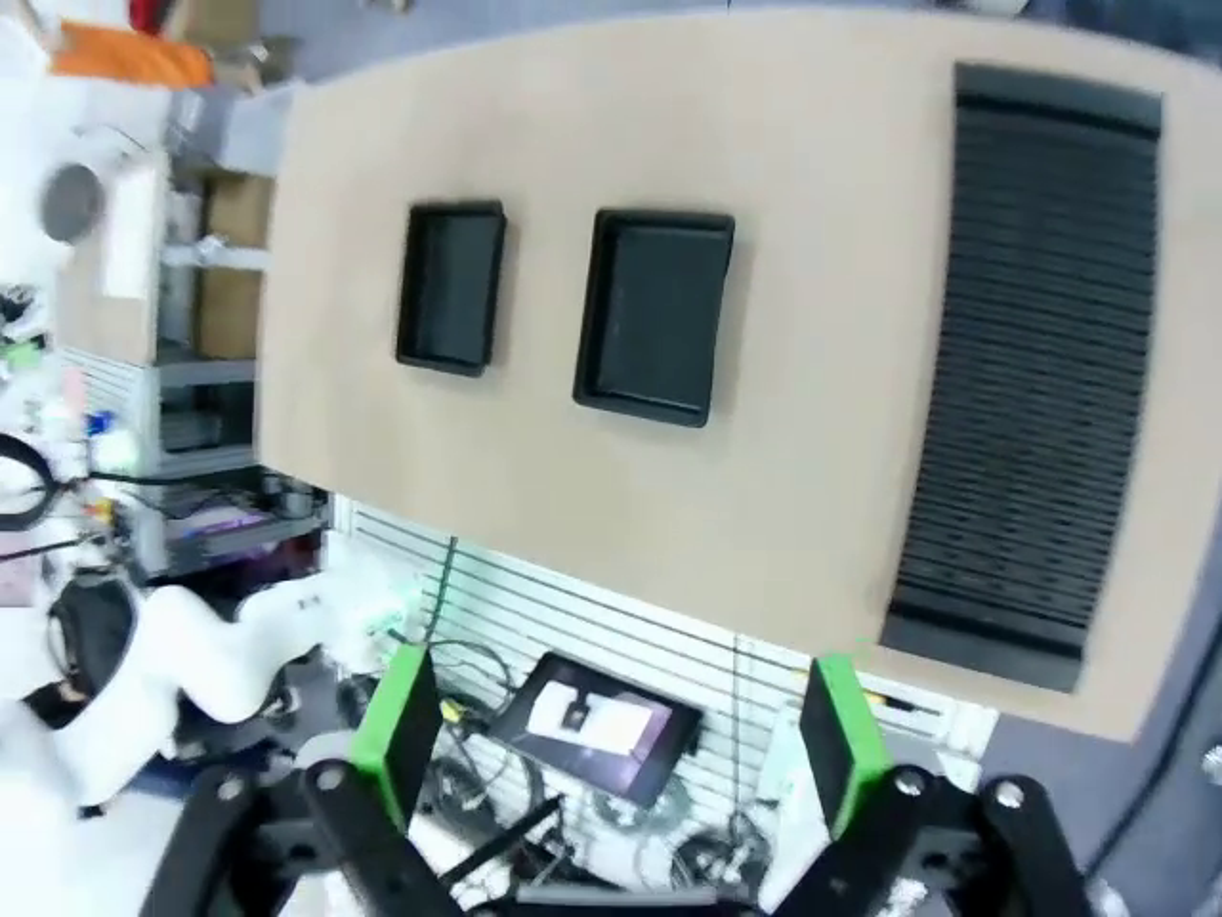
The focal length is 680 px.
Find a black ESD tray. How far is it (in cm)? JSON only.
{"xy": [659, 266], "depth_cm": 62.2}
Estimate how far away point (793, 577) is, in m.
0.603
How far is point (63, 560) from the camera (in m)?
2.010
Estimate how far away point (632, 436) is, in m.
0.665
